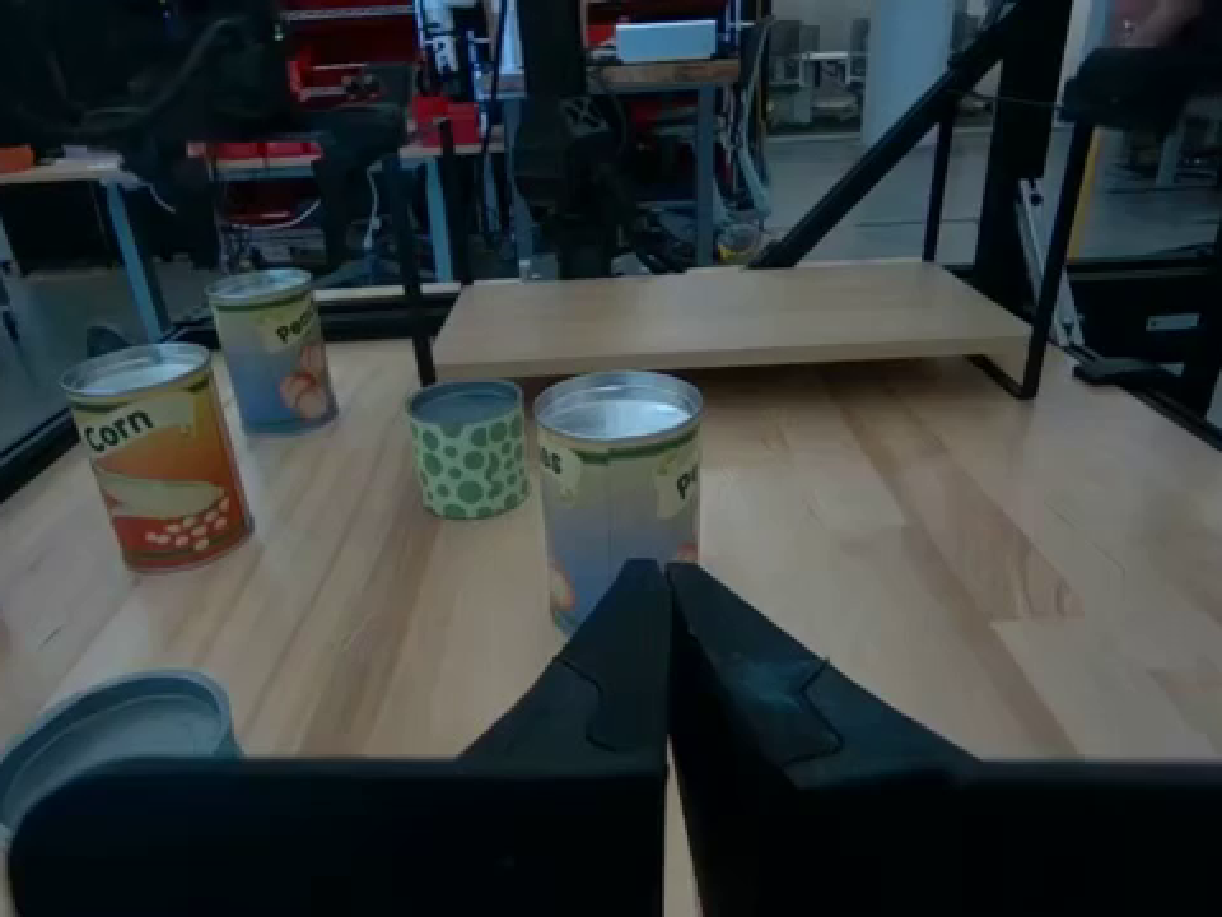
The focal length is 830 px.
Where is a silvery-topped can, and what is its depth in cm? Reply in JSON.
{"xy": [614, 419], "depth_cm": 30.5}
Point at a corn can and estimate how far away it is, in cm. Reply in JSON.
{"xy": [146, 406], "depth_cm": 39.0}
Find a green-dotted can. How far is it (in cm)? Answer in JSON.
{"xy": [469, 421], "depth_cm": 44.3}
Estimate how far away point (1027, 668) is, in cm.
33.0
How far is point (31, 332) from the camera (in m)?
4.060
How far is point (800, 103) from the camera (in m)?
4.951
